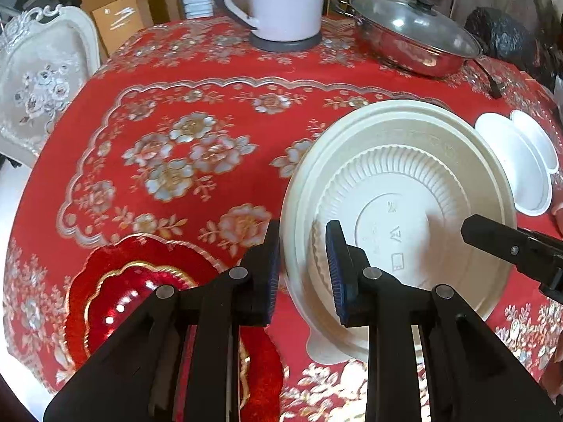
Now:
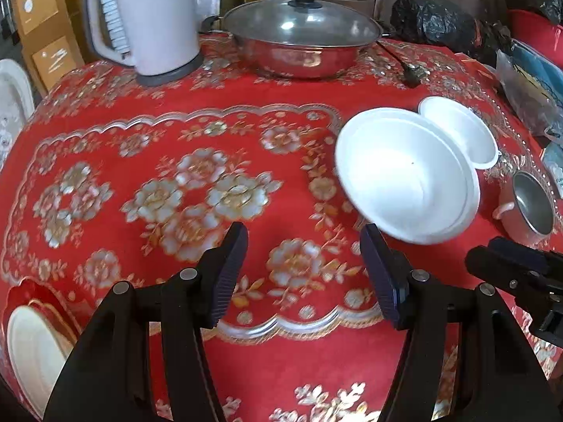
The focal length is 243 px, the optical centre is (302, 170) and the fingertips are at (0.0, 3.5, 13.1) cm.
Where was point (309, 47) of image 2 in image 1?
[431, 48]
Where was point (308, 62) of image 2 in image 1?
[426, 61]
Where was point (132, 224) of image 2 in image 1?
[287, 180]
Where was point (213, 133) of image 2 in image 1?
[357, 106]
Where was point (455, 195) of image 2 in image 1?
[536, 188]
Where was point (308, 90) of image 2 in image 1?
[426, 85]
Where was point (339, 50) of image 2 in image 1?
[451, 56]
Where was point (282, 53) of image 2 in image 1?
[407, 47]
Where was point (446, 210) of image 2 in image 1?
[529, 198]
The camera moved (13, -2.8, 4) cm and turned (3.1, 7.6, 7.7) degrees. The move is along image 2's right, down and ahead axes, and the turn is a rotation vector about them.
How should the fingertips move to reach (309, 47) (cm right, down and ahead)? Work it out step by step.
In image 1: (431, 48)
Lens distortion: too large to triangulate
Estimated depth ≈ 27.6 cm
Right of the camera ≈ 0.9 cm
Down from the camera ≈ -15.5 cm
Offset = (right, down, depth) - fingertips = (0.9, -15.5, 27.6) - (0.0, 3.5, 13.1) = (0.9, -19.0, 14.5) cm
Between the fingers? no
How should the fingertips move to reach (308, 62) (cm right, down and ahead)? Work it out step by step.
In image 1: (426, 61)
Lens distortion: too large to triangulate
Estimated depth ≈ 31.1 cm
Right of the camera ≈ 0.7 cm
Down from the camera ≈ -15.0 cm
Offset = (right, down, depth) - fingertips = (0.7, -15.0, 31.1) - (0.0, 3.5, 13.1) = (0.7, -18.5, 18.0) cm
Between the fingers? no
